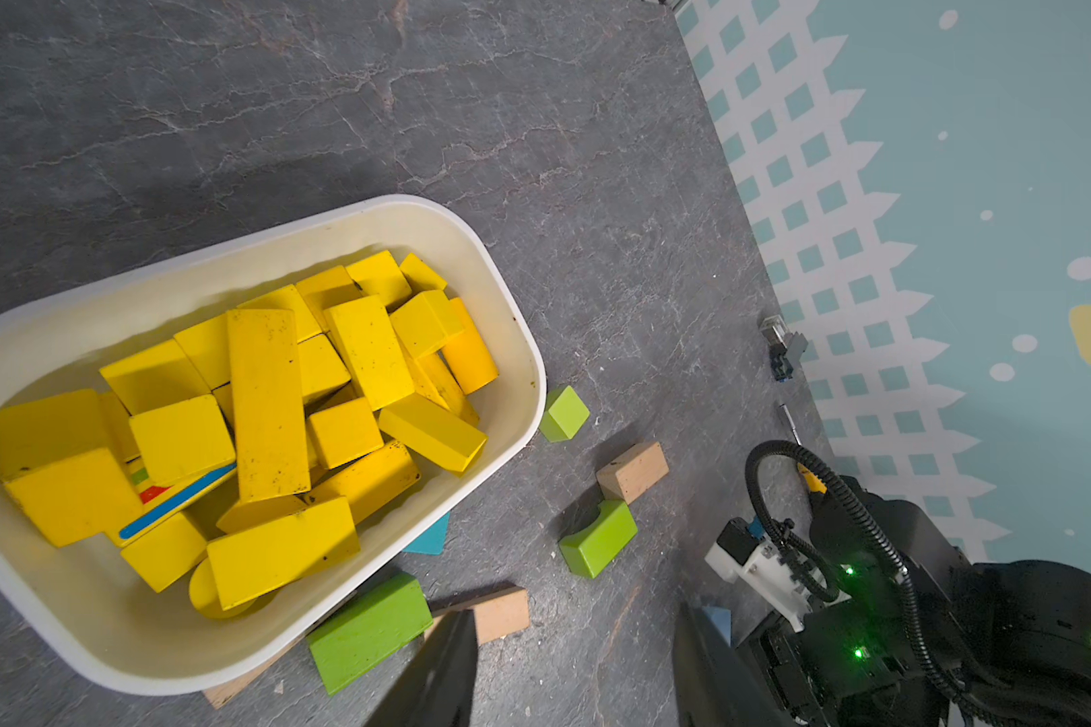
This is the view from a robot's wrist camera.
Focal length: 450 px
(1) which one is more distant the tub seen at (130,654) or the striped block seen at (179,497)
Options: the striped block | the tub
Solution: the striped block
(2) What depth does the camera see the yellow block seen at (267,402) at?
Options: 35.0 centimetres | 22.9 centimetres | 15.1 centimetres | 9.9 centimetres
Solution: 22.9 centimetres
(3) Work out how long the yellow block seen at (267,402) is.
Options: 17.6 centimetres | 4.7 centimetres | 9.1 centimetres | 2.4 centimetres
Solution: 9.1 centimetres
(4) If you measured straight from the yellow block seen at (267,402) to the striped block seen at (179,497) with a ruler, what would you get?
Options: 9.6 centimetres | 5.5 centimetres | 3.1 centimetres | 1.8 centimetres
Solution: 5.5 centimetres
